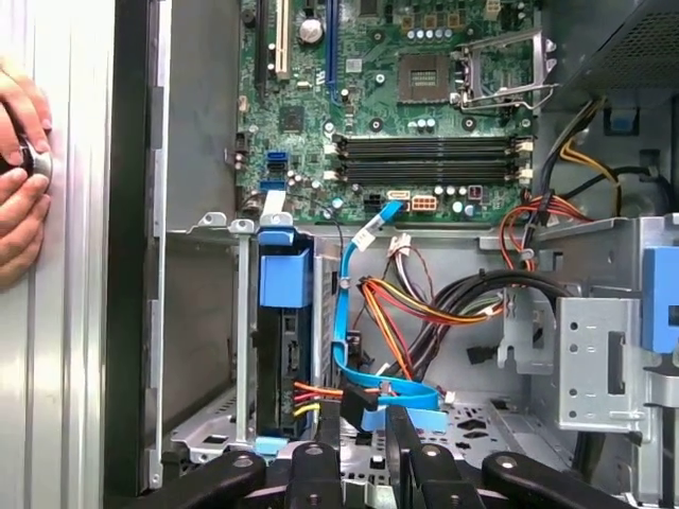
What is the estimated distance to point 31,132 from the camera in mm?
387

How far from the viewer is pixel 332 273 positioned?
10.40 inches

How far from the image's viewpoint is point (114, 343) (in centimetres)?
20.6

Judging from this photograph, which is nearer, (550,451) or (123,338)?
(123,338)

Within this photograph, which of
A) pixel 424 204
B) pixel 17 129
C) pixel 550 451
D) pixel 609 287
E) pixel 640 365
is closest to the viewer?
pixel 640 365

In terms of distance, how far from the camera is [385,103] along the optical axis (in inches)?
13.64

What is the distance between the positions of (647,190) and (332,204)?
0.25m

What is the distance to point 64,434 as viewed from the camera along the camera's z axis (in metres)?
0.40

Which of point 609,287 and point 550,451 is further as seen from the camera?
point 550,451

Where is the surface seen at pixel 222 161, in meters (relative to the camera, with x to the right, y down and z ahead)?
(-0.095, -0.079, 0.338)

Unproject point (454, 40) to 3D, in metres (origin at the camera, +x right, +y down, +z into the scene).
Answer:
(0.094, -0.179, 0.339)

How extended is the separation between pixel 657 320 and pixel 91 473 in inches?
18.42

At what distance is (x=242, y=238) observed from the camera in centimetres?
21.8

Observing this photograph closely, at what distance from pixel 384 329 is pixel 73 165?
1.116ft

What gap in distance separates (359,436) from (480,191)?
0.672 feet

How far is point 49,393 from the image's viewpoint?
1.320ft

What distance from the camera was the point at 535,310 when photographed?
289 millimetres

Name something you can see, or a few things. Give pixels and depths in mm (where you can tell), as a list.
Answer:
- blue flat cable (345, 308)
- blue rail (284, 278): 212 mm
- disk (278, 362): 216 mm
